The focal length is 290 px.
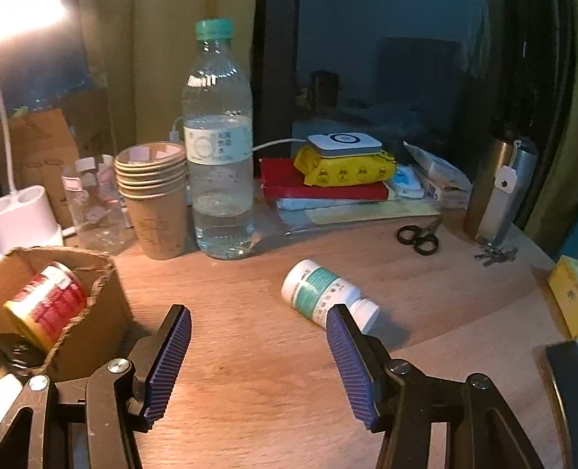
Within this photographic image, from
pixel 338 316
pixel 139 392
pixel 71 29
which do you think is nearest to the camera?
pixel 139 392

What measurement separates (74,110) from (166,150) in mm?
131

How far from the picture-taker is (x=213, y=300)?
25.2 cm

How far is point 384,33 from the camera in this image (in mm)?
479

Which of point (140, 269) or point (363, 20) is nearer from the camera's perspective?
point (140, 269)

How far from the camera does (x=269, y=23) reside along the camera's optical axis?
39.8 cm

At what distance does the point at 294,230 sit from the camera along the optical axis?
1.160ft

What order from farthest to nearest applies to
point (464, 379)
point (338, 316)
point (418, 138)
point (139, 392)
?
point (418, 138) → point (464, 379) → point (338, 316) → point (139, 392)

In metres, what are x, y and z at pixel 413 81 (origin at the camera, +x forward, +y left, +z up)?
(0.572, -0.302, 0.357)

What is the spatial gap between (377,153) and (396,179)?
73 millimetres

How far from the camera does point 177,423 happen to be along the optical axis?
152 millimetres

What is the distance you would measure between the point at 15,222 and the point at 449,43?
95.5 cm

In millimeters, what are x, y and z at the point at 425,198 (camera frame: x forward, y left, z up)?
(428, -219, 56)

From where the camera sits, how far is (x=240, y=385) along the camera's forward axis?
18.4 cm

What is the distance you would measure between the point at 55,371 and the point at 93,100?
339mm

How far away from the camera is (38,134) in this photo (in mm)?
226

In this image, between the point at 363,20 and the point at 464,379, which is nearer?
the point at 464,379

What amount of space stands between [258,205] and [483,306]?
31.4cm

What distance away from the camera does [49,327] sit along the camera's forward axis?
147mm

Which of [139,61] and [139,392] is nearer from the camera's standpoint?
[139,392]

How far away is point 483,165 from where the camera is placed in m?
0.321

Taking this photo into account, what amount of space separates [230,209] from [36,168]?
0.266 meters

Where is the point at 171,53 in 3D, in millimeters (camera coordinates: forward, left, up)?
(320, 155, 251)
